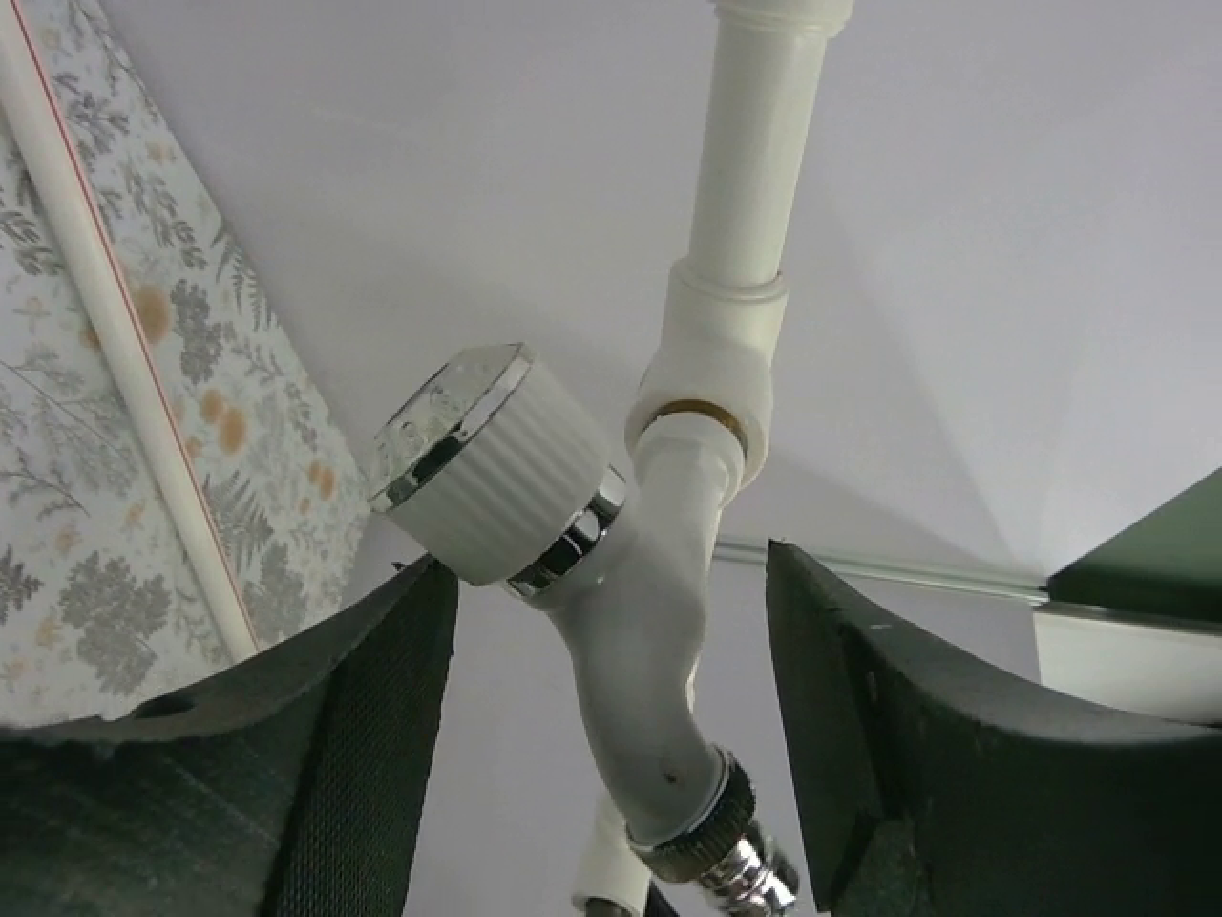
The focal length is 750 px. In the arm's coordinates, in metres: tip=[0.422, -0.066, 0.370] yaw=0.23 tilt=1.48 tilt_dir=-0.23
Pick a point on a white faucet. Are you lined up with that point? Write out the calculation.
White faucet: at (640, 612)
Spot straight below the gripper: (612, 559)
Gap right in the picture: about -0.010 m (measured parallel to the ground, though from here the point appears right of the landing spot)
Gap up in the picture: about 0.002 m
Picture right, in the arm's axes = (cos(yaw), sin(yaw)) = (cos(0.23), sin(0.23)) = (0.974, 0.228)
Picture up, in the arm's axes = (-sin(yaw), cos(yaw)) = (-0.228, 0.974)
Move = gap right * picture right + gap up * picture up = -0.010 * (0.974, 0.228) + 0.002 * (-0.228, 0.974) = (-0.010, 0.000) m
Goal = tip + move = (0.422, -0.066) + (-0.010, 0.000) = (0.412, -0.066) m
Length of the move = sqrt((-0.010)^2 + 0.000^2) = 0.010 m
Lined up (within 0.02 m)? 0.010 < 0.02, so yes
